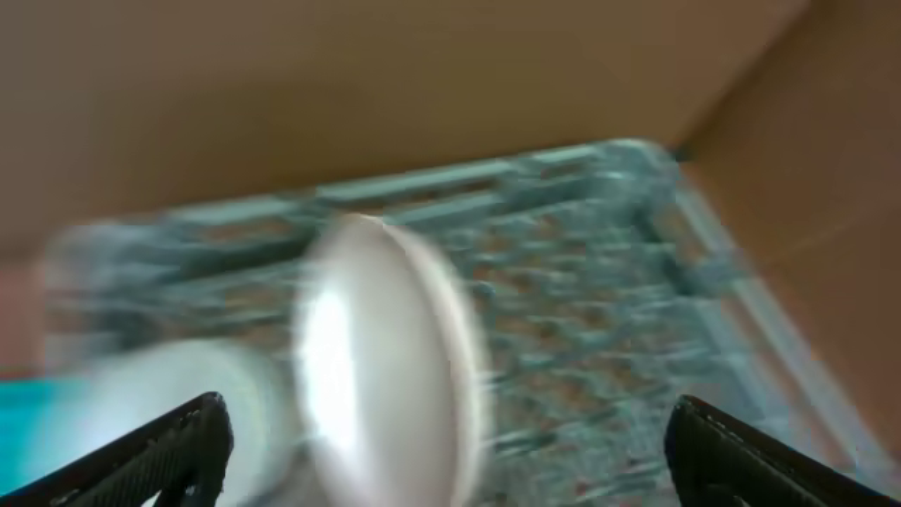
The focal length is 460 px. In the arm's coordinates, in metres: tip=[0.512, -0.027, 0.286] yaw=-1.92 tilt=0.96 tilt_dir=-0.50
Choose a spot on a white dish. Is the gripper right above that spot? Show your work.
White dish: at (394, 351)
Spot straight below the gripper: (372, 480)
Error right in the image ≈ 0.006 m
Error up in the image ≈ 0.071 m
Image right, in the arm's axes = (cos(yaw), sin(yaw)) = (cos(-1.92), sin(-1.92)) = (-0.342, -0.940)
Image up, in the arm's axes = (-sin(yaw), cos(yaw)) = (0.940, -0.342)
Move = error right × image right + error up × image up = 0.006 × (-0.342, -0.940) + 0.071 × (0.940, -0.342) = (0.065, -0.030) m
New position = tip + move = (0.512, -0.027) + (0.065, -0.030) = (0.577, -0.057) m
Distance to move = √(0.065² + (-0.030)²) = 0.072 m
Lined up (within 0.02 m)? 0.072 ≥ 0.02, so no
